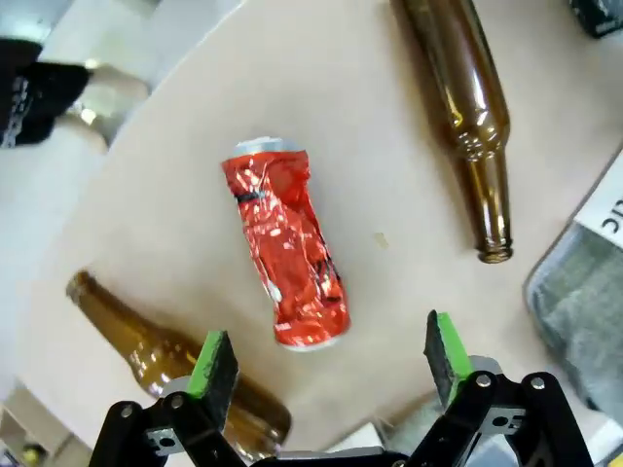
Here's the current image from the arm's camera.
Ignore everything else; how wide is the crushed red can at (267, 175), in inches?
Side to side, the width of the crushed red can at (267, 175) is about 1.7 inches.
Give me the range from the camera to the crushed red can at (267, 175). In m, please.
The estimated depth of the crushed red can at (267, 175) from the camera is 0.192 meters.
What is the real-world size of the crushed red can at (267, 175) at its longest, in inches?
The physical length of the crushed red can at (267, 175) comes to roughly 4.9 inches.
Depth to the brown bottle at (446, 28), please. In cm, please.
Relative to the camera, the brown bottle at (446, 28) sits at a depth of 17.2 centimeters.
